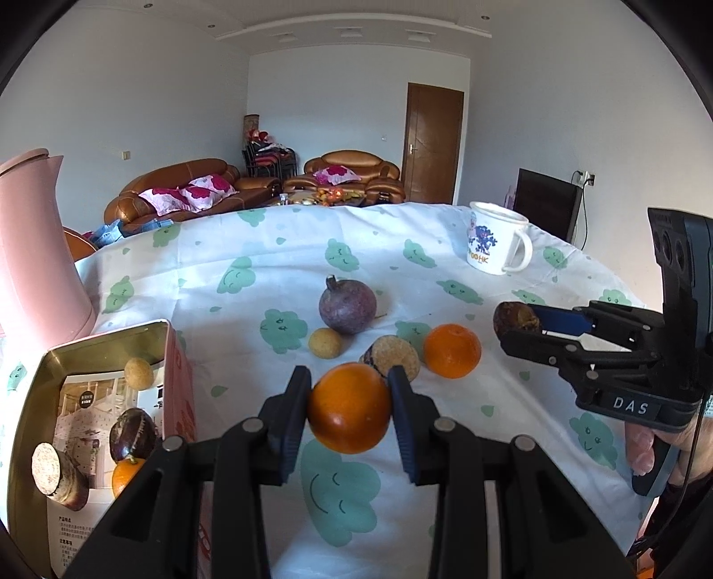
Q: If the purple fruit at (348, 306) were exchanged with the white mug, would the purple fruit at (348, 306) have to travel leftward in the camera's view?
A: no
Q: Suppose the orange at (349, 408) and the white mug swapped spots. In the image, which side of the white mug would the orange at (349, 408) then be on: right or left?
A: right
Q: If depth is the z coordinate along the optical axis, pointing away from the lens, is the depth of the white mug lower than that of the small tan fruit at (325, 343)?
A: no
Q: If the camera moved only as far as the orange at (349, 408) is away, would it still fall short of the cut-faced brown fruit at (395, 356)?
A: yes
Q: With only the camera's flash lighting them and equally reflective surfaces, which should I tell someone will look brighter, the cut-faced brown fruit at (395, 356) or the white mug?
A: the cut-faced brown fruit
